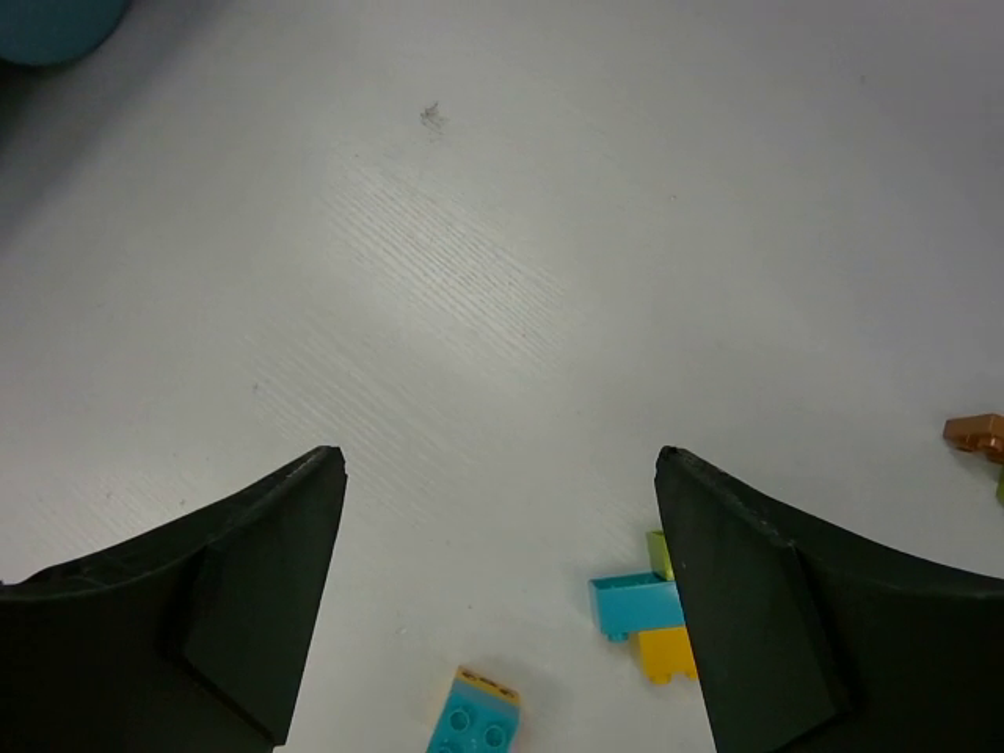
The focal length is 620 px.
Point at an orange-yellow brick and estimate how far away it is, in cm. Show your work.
Position in the image: (664, 650)
Edge pixels: (659, 629), (671, 676)
Span in the image = √((671 - 659)² + (676 - 629)²) = 49 px
Physical span ≈ 2.0 cm
Distance = focal length · physical span / span in the image = 620 · 2.0 / 49 = 25.3 cm
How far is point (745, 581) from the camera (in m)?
0.094
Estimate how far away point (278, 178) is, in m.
0.343
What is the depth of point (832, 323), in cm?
31.7
